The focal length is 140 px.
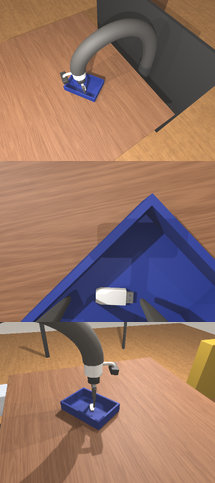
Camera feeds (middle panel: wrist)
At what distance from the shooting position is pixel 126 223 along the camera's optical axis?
12.9 cm

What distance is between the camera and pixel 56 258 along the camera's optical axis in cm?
17.7

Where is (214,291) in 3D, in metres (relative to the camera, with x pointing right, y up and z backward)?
(0.130, -0.060, -0.169)

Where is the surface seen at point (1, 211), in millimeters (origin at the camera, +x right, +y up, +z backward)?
(-130, 37, -172)

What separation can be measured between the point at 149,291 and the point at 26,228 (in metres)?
0.172

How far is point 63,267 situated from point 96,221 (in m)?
0.072

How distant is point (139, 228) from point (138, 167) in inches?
2.81

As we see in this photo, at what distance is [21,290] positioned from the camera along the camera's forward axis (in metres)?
0.183

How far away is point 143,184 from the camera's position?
0.166m

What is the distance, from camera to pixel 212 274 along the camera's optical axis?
144 mm

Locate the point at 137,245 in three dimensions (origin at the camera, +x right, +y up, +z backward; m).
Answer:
(0.036, -0.004, -0.171)

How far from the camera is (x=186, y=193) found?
0.166m

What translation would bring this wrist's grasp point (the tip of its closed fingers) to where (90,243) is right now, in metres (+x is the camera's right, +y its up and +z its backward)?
(-0.018, 0.062, -0.022)

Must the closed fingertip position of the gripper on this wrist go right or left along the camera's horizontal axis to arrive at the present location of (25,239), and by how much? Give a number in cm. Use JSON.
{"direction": "left", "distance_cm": 10.0}

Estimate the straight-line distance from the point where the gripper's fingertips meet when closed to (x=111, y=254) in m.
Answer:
0.052

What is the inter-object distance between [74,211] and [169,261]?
13.2 centimetres

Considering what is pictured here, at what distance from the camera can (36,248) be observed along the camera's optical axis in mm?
176

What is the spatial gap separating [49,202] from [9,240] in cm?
7.1

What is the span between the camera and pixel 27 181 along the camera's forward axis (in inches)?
6.59

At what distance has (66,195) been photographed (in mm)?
169

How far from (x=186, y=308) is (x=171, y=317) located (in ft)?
0.075

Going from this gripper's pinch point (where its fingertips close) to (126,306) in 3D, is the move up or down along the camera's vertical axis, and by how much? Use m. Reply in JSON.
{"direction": "down", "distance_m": 0.020}
